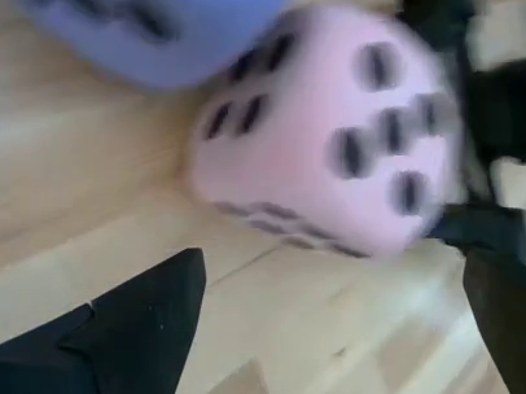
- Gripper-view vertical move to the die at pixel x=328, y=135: up
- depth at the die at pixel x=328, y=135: 13.8cm
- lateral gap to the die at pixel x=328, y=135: left: 0.2cm
